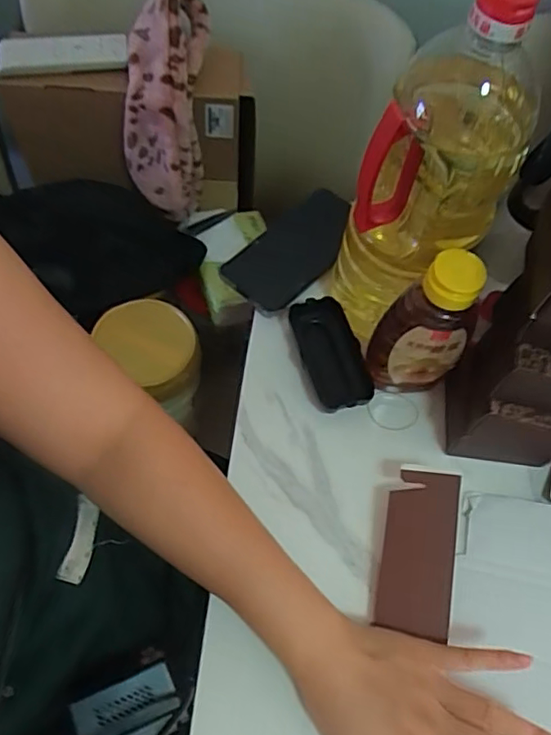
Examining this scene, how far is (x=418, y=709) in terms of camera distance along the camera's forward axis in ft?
1.216

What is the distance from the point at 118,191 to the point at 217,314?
0.584ft

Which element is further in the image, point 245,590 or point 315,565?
point 315,565

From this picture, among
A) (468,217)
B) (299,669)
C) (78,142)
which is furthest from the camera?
(78,142)

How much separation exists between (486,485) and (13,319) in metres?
0.397

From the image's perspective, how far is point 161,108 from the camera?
61.9cm

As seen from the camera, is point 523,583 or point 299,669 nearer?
point 299,669

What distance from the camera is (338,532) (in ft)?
1.555

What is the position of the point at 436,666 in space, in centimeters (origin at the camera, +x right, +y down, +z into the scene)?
(11.0, 20.5, 38.3)

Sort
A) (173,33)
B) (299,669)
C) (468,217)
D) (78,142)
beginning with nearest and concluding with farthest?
(299,669), (468,217), (173,33), (78,142)

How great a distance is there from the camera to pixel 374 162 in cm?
43.5

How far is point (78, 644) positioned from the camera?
43.0cm

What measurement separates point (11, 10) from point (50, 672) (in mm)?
708

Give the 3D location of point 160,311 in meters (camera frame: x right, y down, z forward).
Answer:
(-0.136, -0.066, 0.685)

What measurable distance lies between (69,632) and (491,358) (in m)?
0.415

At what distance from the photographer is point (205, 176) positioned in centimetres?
72.3

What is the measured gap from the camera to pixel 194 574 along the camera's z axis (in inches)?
15.88

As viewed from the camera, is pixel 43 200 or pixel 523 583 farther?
pixel 43 200

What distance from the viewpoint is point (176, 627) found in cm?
47.1

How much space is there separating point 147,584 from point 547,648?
31.9 centimetres

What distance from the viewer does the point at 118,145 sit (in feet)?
2.188

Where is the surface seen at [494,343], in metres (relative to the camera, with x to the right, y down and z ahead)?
(0.187, -0.019, 0.500)

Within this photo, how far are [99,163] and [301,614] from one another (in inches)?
21.70
